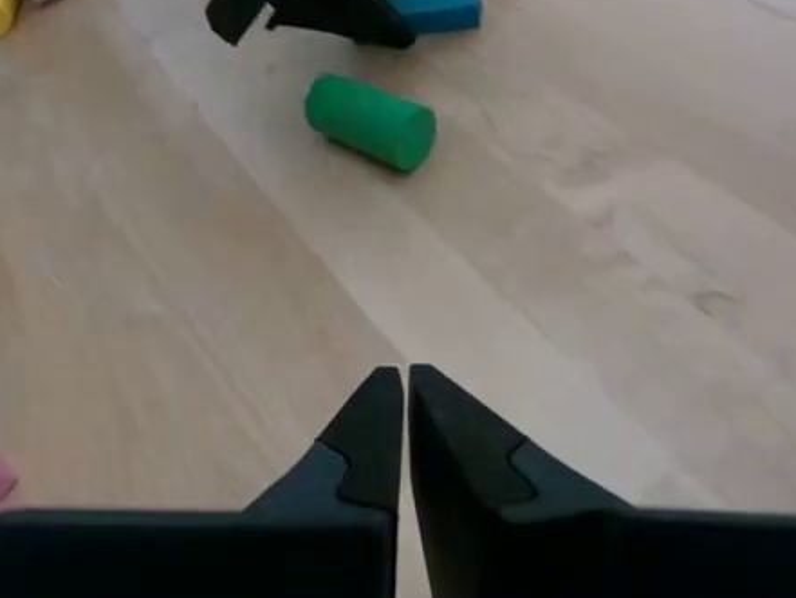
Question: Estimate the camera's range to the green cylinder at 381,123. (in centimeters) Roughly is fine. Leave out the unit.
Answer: 27

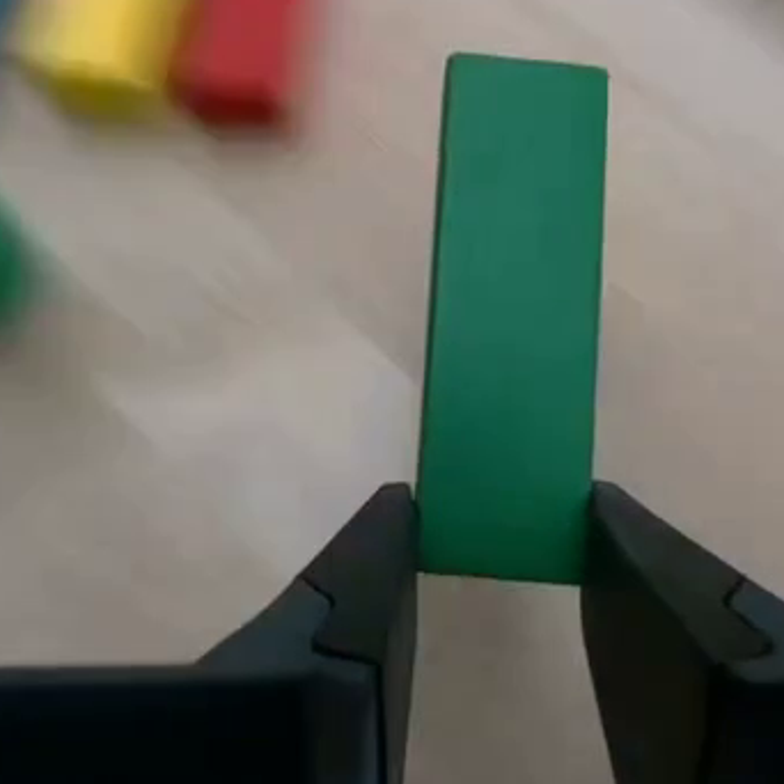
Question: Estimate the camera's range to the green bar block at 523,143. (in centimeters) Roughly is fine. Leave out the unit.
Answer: 11

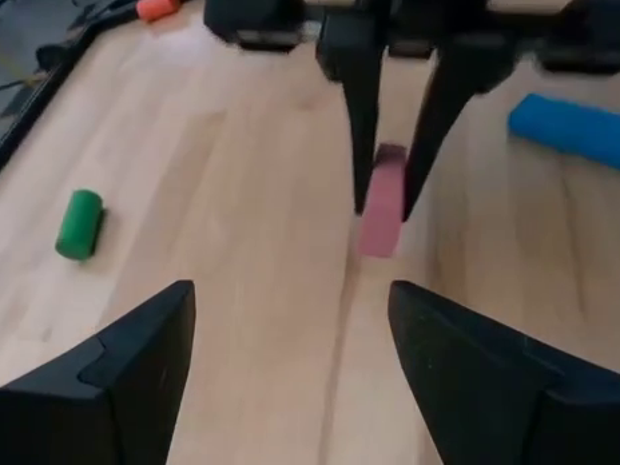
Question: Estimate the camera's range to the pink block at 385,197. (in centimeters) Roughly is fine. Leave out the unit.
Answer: 18

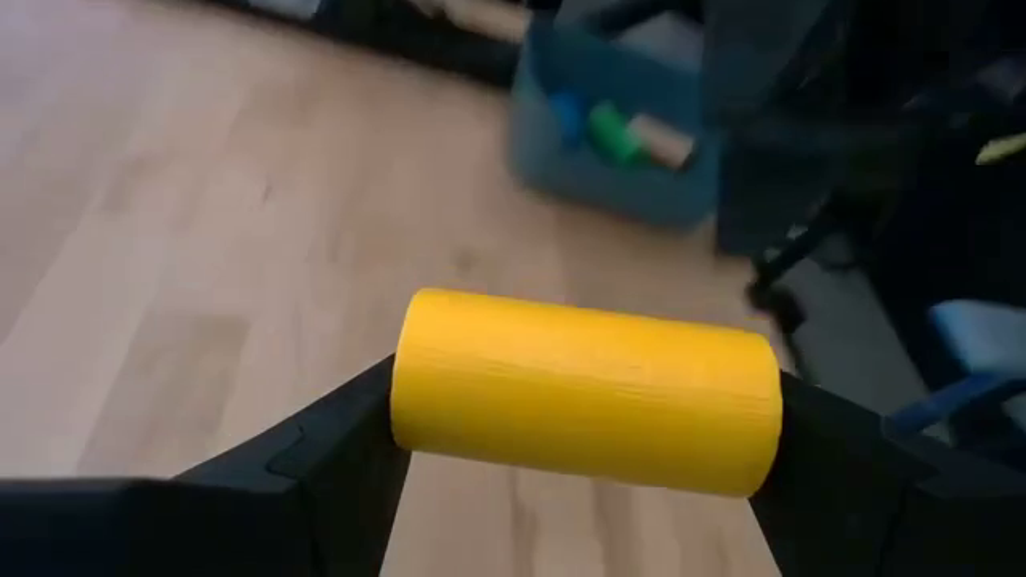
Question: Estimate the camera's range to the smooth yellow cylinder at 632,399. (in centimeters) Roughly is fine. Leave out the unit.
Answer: 8

